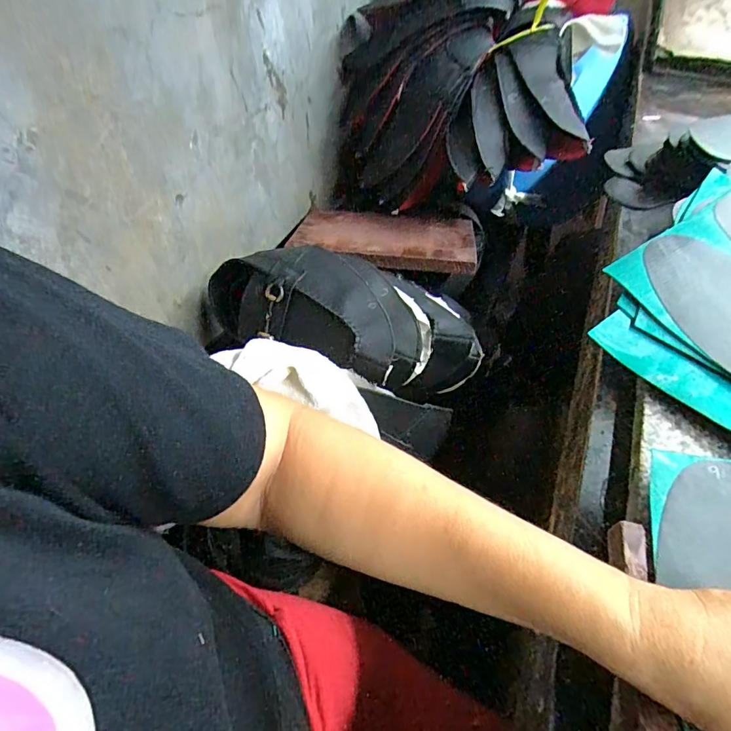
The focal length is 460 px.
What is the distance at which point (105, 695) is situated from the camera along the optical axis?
6.46 inches

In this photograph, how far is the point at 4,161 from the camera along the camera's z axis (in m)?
0.365

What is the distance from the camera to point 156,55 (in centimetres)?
44.6

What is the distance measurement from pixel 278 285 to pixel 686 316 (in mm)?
388

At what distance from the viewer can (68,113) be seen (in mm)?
430

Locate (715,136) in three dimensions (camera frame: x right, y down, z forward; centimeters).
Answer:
(39.8, -26.0, 51.8)

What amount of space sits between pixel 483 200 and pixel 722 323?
52.1cm

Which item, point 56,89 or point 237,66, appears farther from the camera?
point 237,66

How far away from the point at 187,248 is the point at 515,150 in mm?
473

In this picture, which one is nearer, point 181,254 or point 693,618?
point 693,618

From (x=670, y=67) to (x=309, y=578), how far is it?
0.897m

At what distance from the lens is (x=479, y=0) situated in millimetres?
608

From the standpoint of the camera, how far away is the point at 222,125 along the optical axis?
564 mm

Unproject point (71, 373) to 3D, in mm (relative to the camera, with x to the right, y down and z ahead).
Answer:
(-107, 3, 166)

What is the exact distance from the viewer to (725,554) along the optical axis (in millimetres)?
259

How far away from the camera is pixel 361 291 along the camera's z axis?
0.515 m

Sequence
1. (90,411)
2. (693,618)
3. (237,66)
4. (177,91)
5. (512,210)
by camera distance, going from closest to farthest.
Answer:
(90,411) → (693,618) → (177,91) → (237,66) → (512,210)

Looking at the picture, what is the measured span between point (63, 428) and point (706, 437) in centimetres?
39.2

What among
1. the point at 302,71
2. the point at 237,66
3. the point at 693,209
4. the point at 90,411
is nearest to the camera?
the point at 90,411

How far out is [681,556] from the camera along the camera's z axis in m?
0.260

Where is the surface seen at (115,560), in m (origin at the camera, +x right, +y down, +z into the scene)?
(-0.105, 0.082, 0.192)

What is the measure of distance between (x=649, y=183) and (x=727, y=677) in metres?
0.531

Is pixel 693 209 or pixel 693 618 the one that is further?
pixel 693 209
